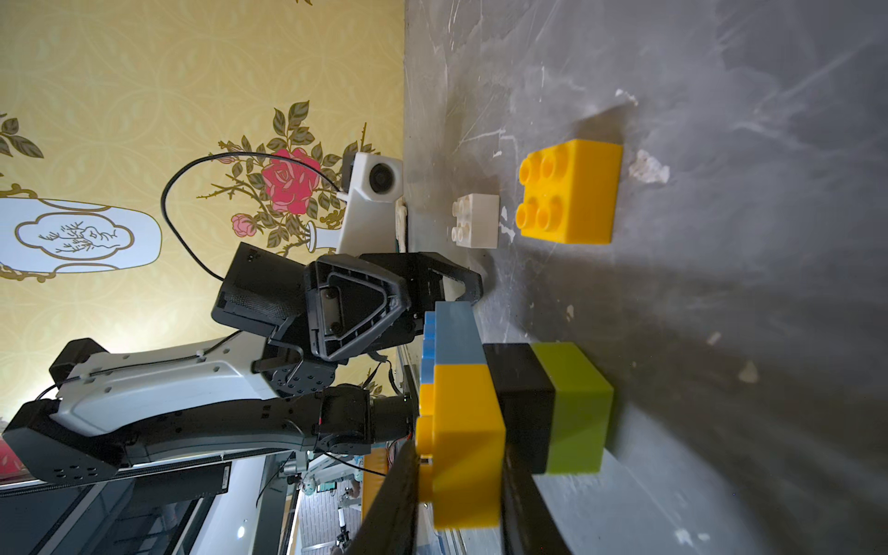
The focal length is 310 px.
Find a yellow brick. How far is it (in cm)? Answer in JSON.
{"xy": [569, 176], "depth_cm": 10.1}
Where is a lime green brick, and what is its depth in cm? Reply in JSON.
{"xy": [584, 391], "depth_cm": 10.1}
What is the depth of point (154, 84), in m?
0.577
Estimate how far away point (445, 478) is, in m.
0.081
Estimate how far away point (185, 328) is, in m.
0.669
